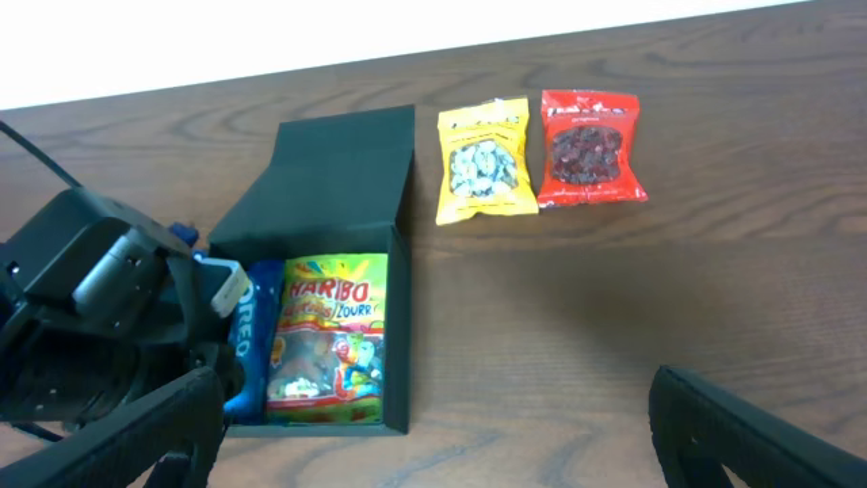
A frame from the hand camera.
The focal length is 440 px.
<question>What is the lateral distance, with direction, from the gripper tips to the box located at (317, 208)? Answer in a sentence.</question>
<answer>Laterally, the box located at (317, 208) lies away from the gripper tips by 12.2cm to the left.</answer>
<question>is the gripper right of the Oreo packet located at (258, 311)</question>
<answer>Yes.</answer>
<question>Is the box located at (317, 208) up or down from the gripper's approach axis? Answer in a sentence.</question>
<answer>For pointing at the box located at (317, 208), the required vertical shift in the end effector's frame is down.</answer>
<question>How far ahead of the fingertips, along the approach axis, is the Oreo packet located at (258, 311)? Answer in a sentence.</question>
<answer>The approach depth from the fingertips to the Oreo packet located at (258, 311) is about 30.6cm.</answer>
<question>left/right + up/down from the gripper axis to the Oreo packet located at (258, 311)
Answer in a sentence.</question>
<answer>The sideways and vertical offset from the gripper's axis to the Oreo packet located at (258, 311) is 17.8cm to the left and 18.0cm down.</answer>
